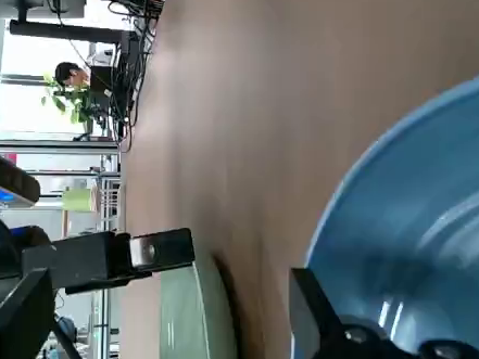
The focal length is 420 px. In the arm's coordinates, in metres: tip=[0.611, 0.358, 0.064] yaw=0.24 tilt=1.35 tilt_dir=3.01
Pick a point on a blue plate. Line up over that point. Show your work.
Blue plate: at (426, 251)
Spot straight below the gripper: (341, 267)
Gap right in the picture ≈ 0.052 m
Gap up in the picture ≈ 0.008 m
Picture right, in the arm's axes = (cos(yaw), sin(yaw)) = (cos(0.24), sin(0.24)) = (0.971, 0.238)
Picture up, in the arm's axes = (-sin(yaw), cos(yaw)) = (-0.238, 0.971)
Move = gap right * picture right + gap up * picture up = 0.052 * (0.971, 0.238) + 0.008 * (-0.238, 0.971) = (0.049, 0.020) m
Goal = tip + move = (0.611, 0.358) + (0.049, 0.020) = (0.660, 0.378) m
Length of the move = sqrt(0.049^2 + 0.020^2) = 0.053 m
Already lined up (within 0.02 m)? 0.053 >= 0.02, so no
